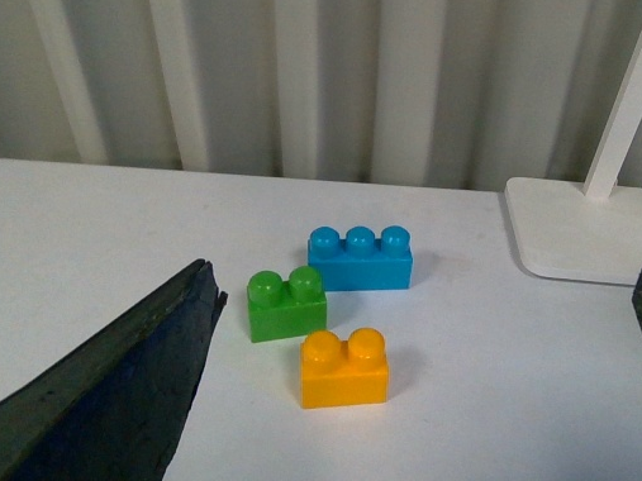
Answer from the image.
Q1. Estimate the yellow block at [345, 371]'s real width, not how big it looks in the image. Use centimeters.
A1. 6.3 cm

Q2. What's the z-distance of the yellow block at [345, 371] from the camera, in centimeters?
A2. 36.7 cm

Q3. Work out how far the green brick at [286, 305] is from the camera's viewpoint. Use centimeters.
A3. 41.5 cm

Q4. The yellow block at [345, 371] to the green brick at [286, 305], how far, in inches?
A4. 3.1 in

